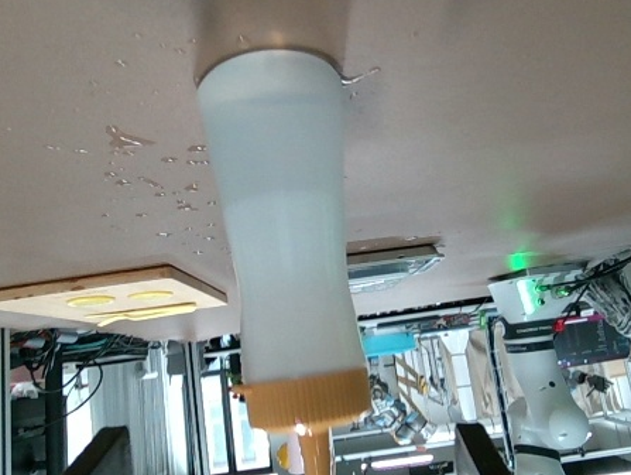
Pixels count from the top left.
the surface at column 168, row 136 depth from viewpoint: 31.3 cm
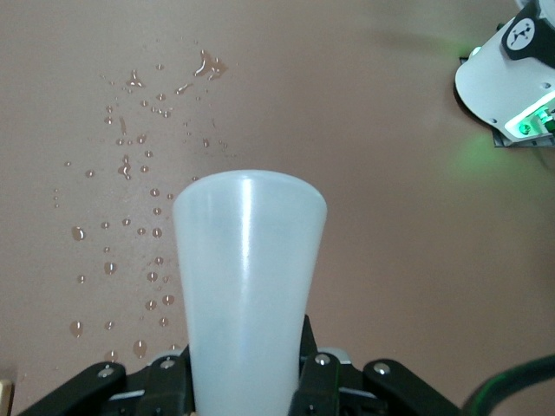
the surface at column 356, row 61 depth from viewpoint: 53.7 cm
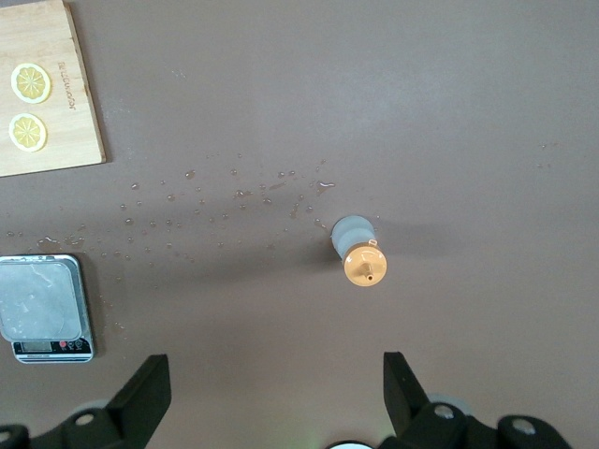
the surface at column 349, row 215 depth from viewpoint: 59.9 cm
